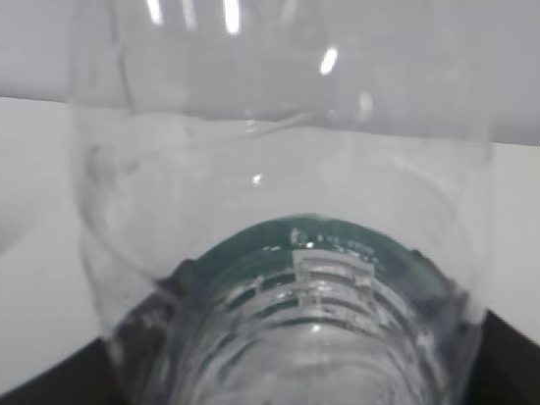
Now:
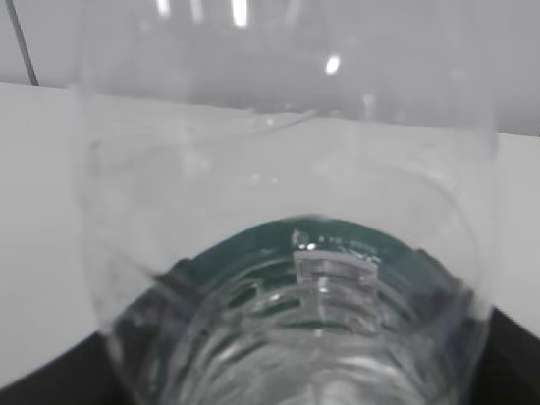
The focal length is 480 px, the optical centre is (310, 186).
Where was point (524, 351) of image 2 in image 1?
on the gripper
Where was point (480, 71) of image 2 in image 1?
[493, 95]
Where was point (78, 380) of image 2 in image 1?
on the gripper
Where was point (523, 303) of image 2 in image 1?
[518, 271]
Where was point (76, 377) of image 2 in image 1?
on the gripper
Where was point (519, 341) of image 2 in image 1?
on the gripper
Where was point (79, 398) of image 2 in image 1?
on the gripper
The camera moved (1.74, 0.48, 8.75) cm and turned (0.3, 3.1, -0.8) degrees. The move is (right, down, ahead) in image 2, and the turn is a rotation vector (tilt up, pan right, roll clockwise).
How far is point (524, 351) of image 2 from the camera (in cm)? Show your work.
In image 1: it moves with the camera, so can't triangulate
Depth by eye ≈ 7.8 cm
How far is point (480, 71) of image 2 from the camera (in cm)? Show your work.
In image 1: (493, 95)
Lens distortion: small
Without the rotation = (493, 95) rotated by (-0.3, -3.1, 0.8) degrees = (465, 102)
Disparity in y = 102 − 71 = 31 px
Pixels from centre = 102 − 186 = -84 px
Depth = (focal length × move down − pixels from centre × move ahead) / disparity = (480 × 0.48 − (-84) × 8.75) / 31 = (230.4 − (-735)) / 31 = 965.4 / 31 = 31.1 cm
